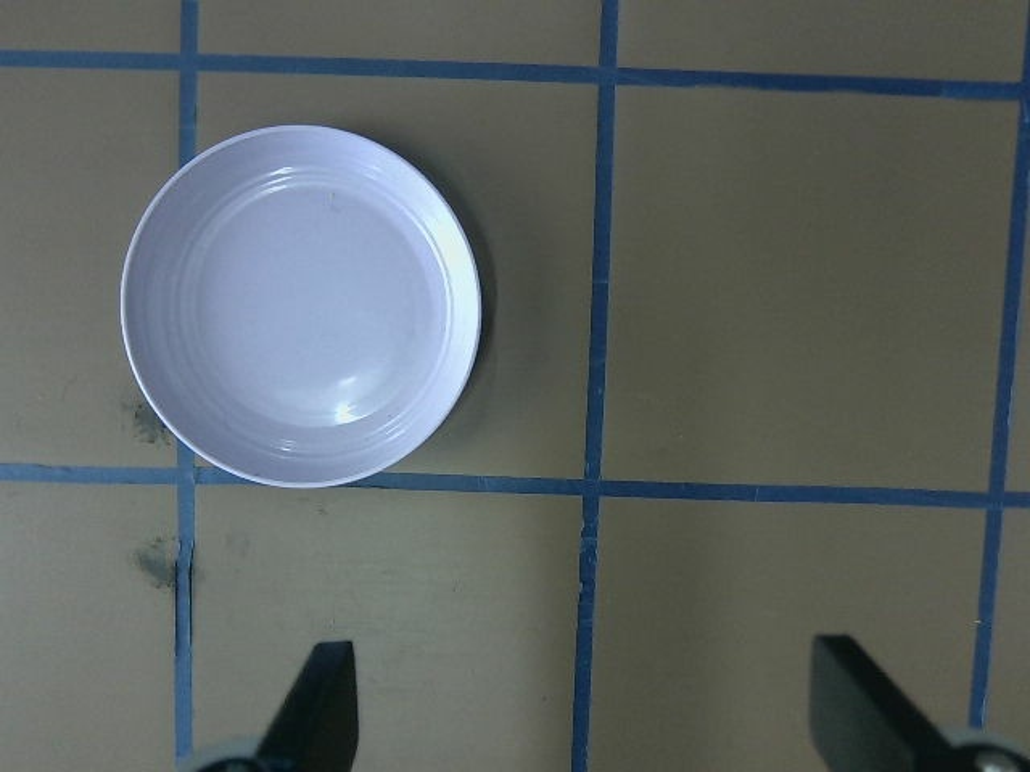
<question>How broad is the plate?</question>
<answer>Just about 19.7 cm.</answer>
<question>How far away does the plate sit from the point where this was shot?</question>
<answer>The camera is 43.2 cm from the plate.</answer>
